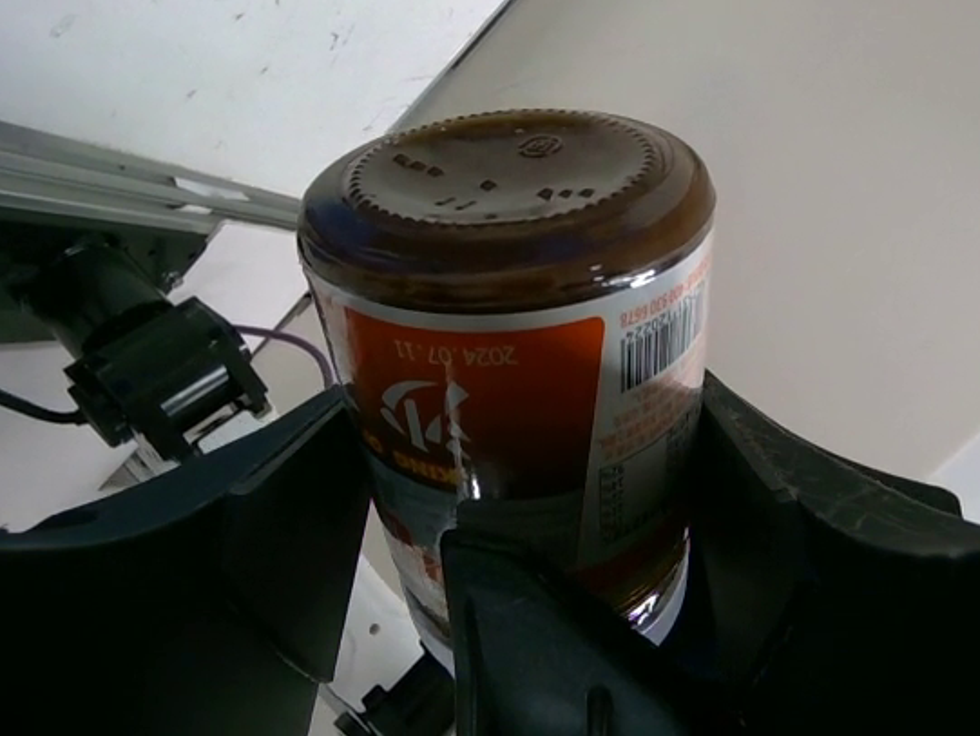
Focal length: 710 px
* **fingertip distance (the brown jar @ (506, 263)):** 7cm
